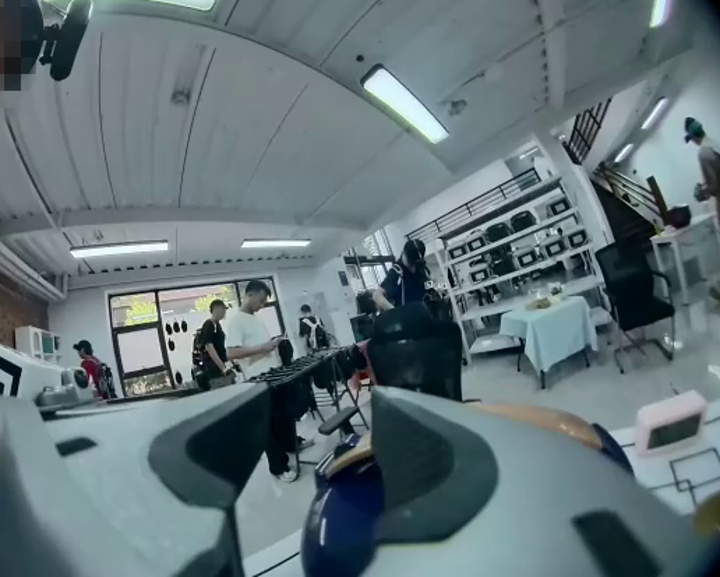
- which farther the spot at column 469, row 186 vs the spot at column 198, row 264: the spot at column 469, row 186
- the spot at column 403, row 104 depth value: 1.3 m
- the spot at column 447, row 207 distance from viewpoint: 7.8 m
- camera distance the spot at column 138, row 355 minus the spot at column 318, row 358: 0.7 m
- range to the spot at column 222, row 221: 2.2 m
